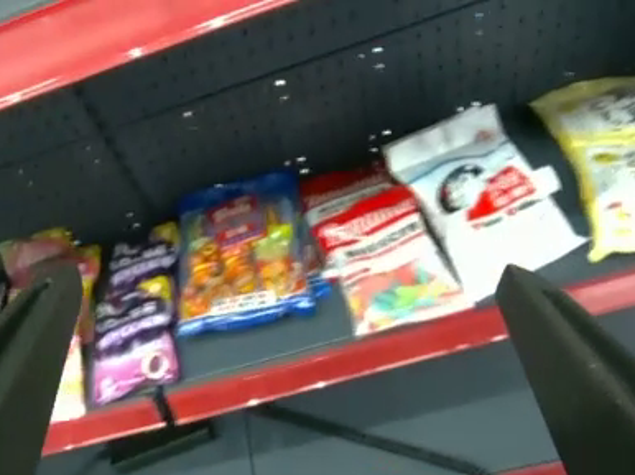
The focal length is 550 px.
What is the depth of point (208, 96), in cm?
64.6
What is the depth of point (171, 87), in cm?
63.4
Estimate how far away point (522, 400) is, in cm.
86.8
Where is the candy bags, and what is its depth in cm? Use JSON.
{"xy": [237, 255], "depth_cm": 65.4}
